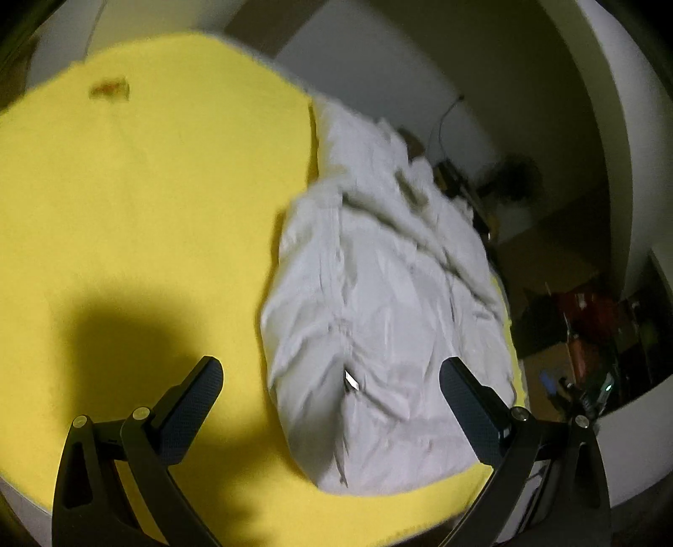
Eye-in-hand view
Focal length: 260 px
What's the range from the camera to point x=548, y=277?

5.6 feet.

For the log: distance between point x=426, y=145 and point x=491, y=159?

2.0 feet.

Which of point x=491, y=159 and point x=118, y=210 is at the front, depth-wise?

Point x=118, y=210.

From where the camera sits, does point x=420, y=142 lie nearer than point x=177, y=208?

No.

